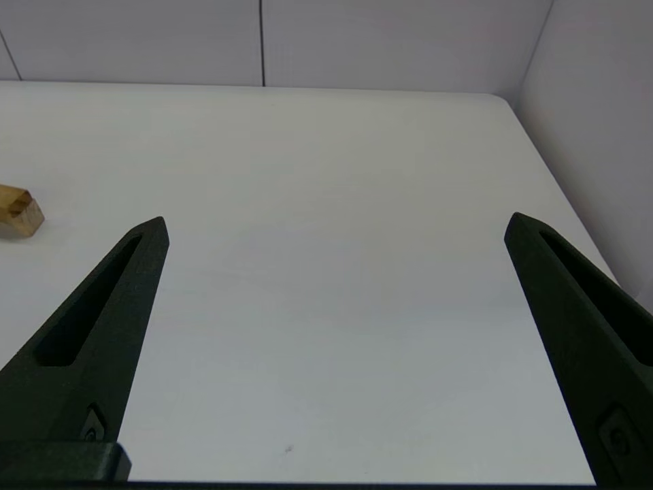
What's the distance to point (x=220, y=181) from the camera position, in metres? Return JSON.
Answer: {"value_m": 0.496}
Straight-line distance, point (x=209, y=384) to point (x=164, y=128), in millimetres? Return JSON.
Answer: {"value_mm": 396}
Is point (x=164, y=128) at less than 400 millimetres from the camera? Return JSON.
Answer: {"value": false}
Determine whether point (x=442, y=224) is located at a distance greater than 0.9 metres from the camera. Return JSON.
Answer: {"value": false}
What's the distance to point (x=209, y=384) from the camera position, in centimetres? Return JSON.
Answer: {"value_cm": 31.2}
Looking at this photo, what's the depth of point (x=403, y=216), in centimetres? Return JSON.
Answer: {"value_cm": 46.6}
